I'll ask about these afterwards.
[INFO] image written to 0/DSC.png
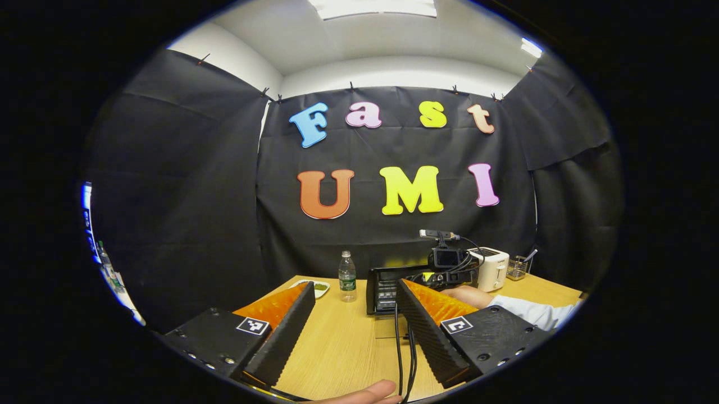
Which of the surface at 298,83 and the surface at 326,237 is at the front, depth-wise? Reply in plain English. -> From the camera's viewpoint, the closer of the surface at 298,83 and the surface at 326,237 is the surface at 326,237.
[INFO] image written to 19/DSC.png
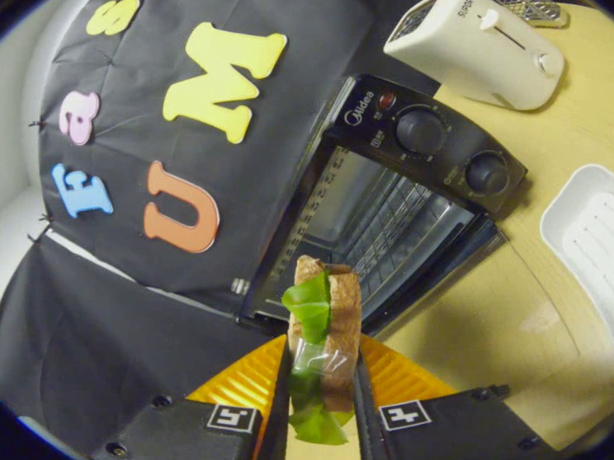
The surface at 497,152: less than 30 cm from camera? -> Yes.
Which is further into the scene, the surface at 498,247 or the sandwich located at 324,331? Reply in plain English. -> Of the surface at 498,247 and the sandwich located at 324,331, the one sitting further away is the surface at 498,247.
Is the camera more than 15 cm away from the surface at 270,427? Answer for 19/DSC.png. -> No.
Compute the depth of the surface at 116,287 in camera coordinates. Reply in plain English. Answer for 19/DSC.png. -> The estimated depth of the surface at 116,287 from the camera is 88.3 cm.
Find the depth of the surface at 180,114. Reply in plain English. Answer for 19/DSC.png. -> From the lens, the surface at 180,114 is about 62.1 cm away.
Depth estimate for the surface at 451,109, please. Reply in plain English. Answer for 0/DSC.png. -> The surface at 451,109 sits 92.4 cm from the camera.
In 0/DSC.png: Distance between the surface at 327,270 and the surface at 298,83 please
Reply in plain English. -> The surface at 298,83 lies at a distance from the surface at 327,270 of about 201.0 cm.
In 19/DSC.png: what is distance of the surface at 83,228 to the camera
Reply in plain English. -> From the lens, the surface at 83,228 is about 80.7 cm away.
